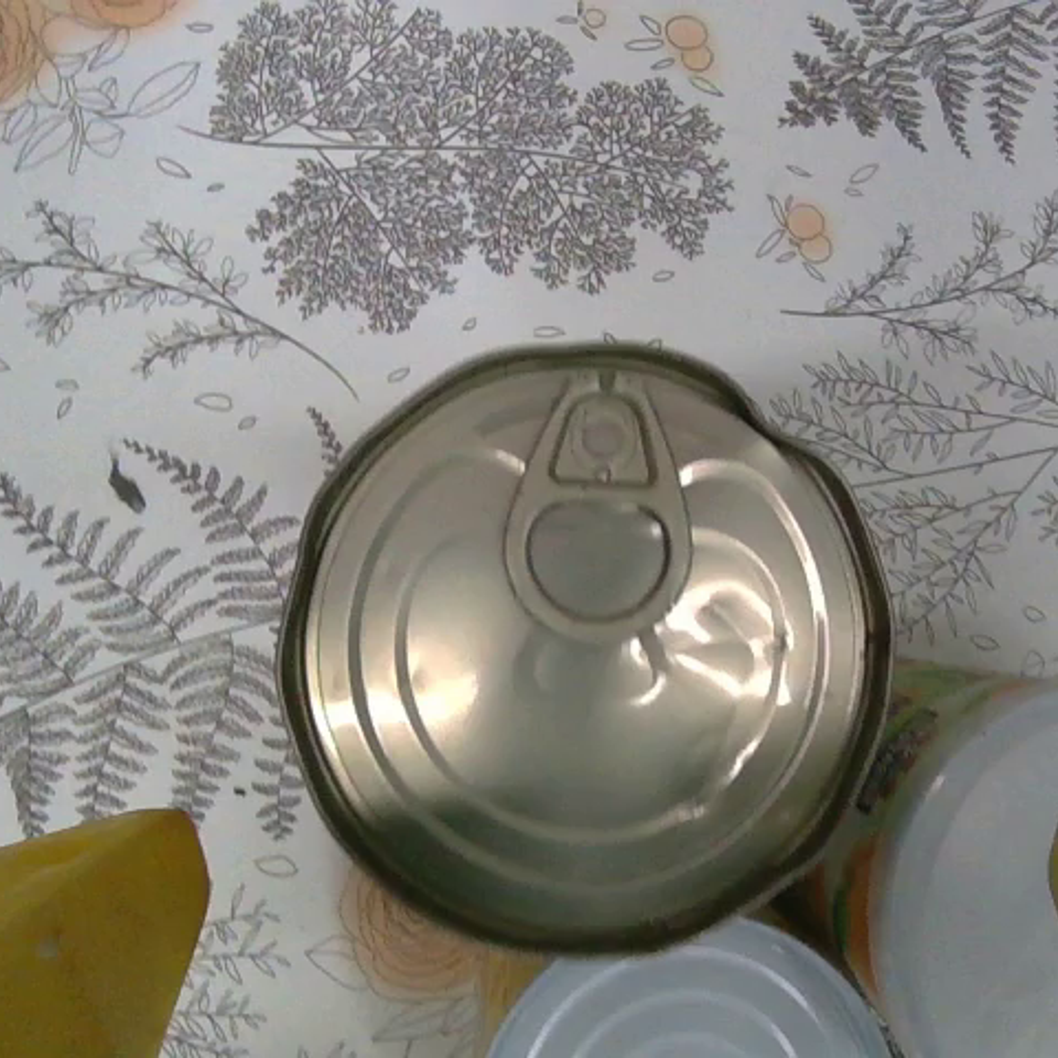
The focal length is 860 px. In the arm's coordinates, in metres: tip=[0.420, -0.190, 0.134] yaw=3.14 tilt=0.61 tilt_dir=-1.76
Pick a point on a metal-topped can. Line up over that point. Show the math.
Metal-topped can: pixel (587, 633)
Where the gripper would land: (617, 827)
Offset right in the picture ≈ -0.003 m
Offset up in the picture ≈ 0.023 m
Picture right, in the arm's axes = (cos(yaw), sin(yaw)) = (cos(3.14), sin(3.14)) = (-1.000, 0.002)
Picture up, in the arm's axes = (-sin(yaw), cos(yaw)) = (-0.002, -1.000)
Move = offset right × picture right + offset up × picture up = -0.003 × (-1.000, 0.002) + 0.023 × (-0.002, -1.000) = (0.003, -0.023) m
Target = tip + move = (0.420, -0.190) + (0.003, -0.023) = (0.423, -0.213) m
Distance to move = √(0.003² + (-0.023)²) = 0.023 m
Lined up before the move (within 0.02 m)? 0.023 ≥ 0.02, so no
